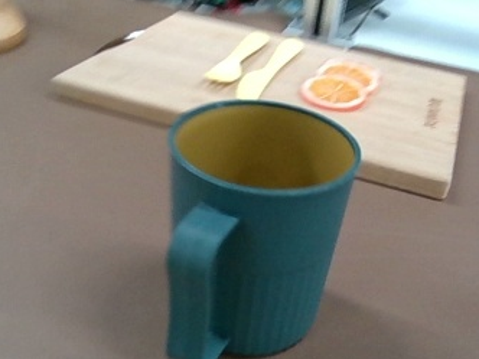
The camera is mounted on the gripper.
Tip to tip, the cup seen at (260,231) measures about 12.1 centimetres.
